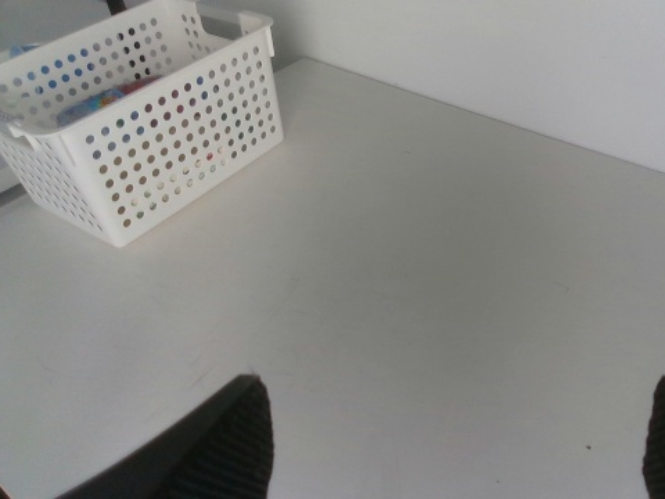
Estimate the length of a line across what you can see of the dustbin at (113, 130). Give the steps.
True span ≈ 27.9 cm
Opposite edges: (10, 167), (274, 75)
Apparent span = √((274 - 10)² + (167 - 75)²) = 280 px
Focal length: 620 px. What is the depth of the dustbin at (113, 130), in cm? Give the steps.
Depth = focal length · true span / apparent span = 620 · 27.9 / 280 = 61.8 cm
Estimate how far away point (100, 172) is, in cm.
55.6
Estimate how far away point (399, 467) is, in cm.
42.4
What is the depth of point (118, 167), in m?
0.570
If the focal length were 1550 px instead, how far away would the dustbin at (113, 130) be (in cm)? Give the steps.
Depth = focal length · true span / apparent span = 1550 · 27.9 / 280 = 154.4 cm
